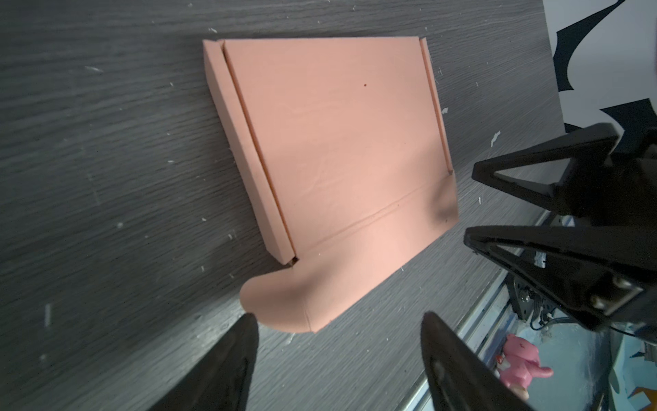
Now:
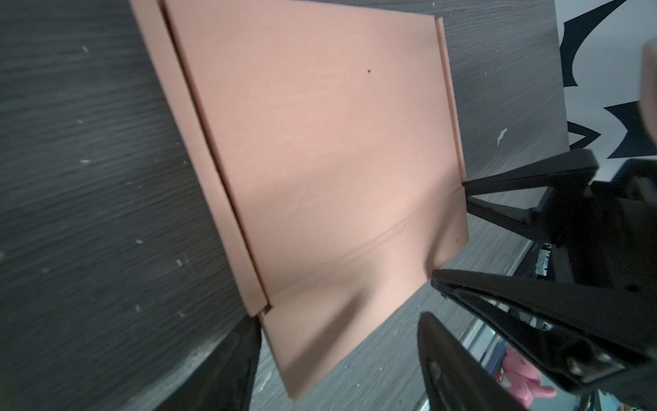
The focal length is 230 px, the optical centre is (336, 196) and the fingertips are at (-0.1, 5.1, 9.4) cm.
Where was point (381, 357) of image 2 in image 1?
[386, 329]
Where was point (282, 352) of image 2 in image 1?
[306, 292]
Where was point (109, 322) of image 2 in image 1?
[184, 277]
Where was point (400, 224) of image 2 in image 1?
[394, 204]
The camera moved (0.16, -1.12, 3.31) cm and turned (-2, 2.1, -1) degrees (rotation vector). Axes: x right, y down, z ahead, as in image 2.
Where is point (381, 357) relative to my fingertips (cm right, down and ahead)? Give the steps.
Same point in image 1: (386, 329)
Lens distortion: small
Corrected for the turn = (386, 329) rotated by (2, -2.1, 1) degrees = (374, 318)
Disparity in y = 318 - 357 = -39 px
Pixels from centre = 318 - 196 = 122 px
Depth = (focal length · move down - pixels from centre · move ahead) / disparity = (230 · (-1.12) - 122 · 3.31) / (-39) = (-257.6 - 403.82) / (-39) = -661.42 / (-39) = 17.0 cm
Right of the camera ≈ 3.3 cm
Down from the camera ≈ 11.1 cm
Offset = (right, down, depth) - fingertips = (3.3, 11.1, 17.0) - (-0.1, 5.1, 9.4) = (3.4, 6.0, 7.6) cm
If I closed now, would that point be between the fingertips? no
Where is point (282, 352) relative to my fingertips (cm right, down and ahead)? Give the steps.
Same point in image 1: (306, 292)
Lens distortion: small
Corrected for the turn = (306, 292) rotated by (2, -2.1, 1) degrees = (296, 283)
Disparity in y = 283 - 352 = -69 px
Pixels from centre = 283 - 196 = 87 px
Depth = (focal length · move down - pixels from centre · move ahead) / disparity = (230 · (-1.12) - 87 · 3.31) / (-69) = (-257.6 - 287.97) / (-69) = -545.57 / (-69) = 7.9 cm
Right of the camera ≈ -1.9 cm
Down from the camera ≈ 5.0 cm
Offset = (right, down, depth) - fingertips = (-1.9, 5.0, 7.9) - (-0.1, 5.1, 9.4) = (-1.8, -0.1, -1.5) cm
If I closed now, would that point be between the fingertips? yes
